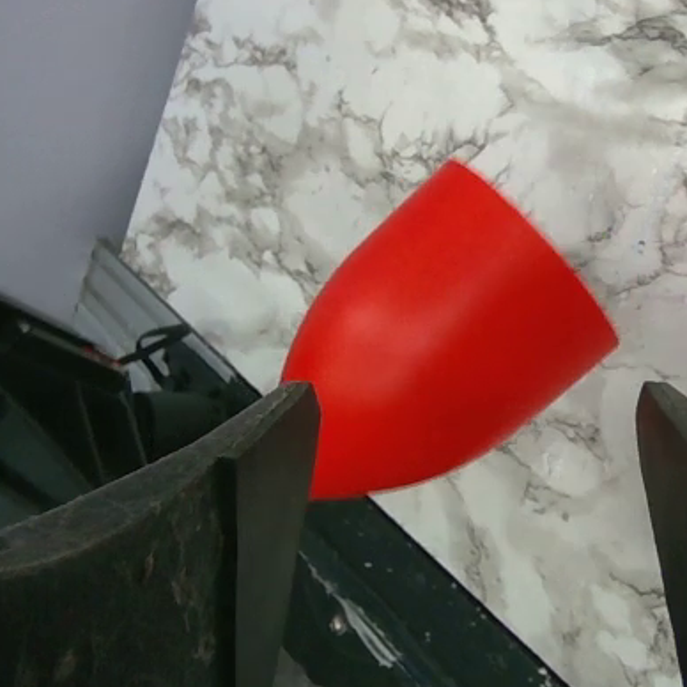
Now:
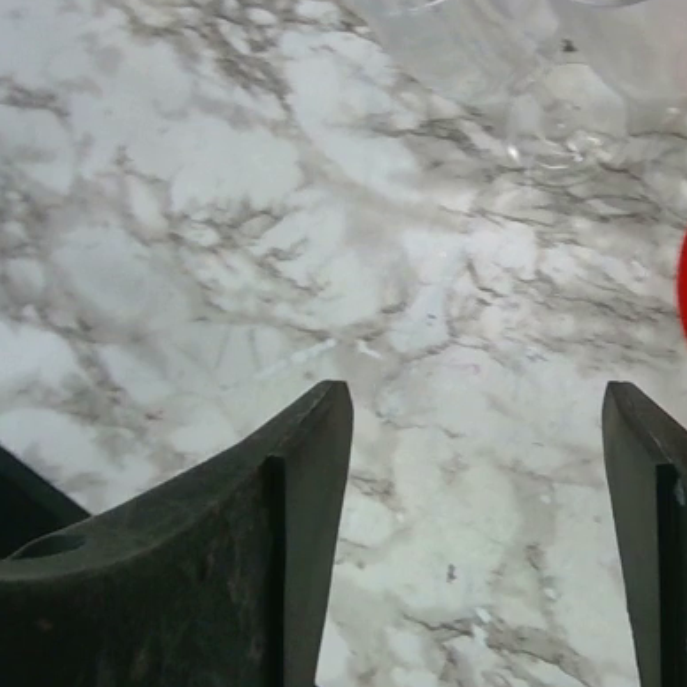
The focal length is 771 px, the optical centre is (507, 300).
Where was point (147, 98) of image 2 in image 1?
[362, 40]
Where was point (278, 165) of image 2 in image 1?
[481, 91]
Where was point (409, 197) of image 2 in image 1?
[617, 110]
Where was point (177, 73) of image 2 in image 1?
[387, 10]
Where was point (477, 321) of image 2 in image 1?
out of view
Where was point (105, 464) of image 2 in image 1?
hidden
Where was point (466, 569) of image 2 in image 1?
hidden
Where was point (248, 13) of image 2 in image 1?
out of view
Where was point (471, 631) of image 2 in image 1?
hidden
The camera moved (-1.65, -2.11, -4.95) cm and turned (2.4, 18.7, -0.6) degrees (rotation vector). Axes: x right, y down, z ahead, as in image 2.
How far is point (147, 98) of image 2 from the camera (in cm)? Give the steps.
Match in image 1: (362, 40)
Lens distortion: small
Corrected for the turn = (362, 40) rotated by (-2.4, -18.7, 0.6) degrees = (81, 43)
Shift in x = 81 - 147 = -66 px
Pixels from centre = 81 - 507 = -426 px
Depth = (focal length * move right - pixels from centre * move ahead) / shift = (771 * (-1.65) - (-426) * (-4.95)) / (-66) = (-1272.15 - 2108.7) / (-66) = -3380.85 / (-66) = 51.2 cm
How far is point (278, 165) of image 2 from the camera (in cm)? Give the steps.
Match in image 1: (481, 91)
Lens distortion: small
Corrected for the turn = (481, 91) rotated by (-2.4, -18.7, 0.6) degrees = (221, 111)
Shift in x = 221 - 278 = -57 px
Pixels from centre = 221 - 507 = -286 px
Depth = (focal length * move right - pixels from centre * move ahead) / shift = (771 * (-1.65) - (-286) * (-4.95)) / (-57) = (-1272.15 - 1415.7) / (-57) = -2687.85 / (-57) = 47.2 cm
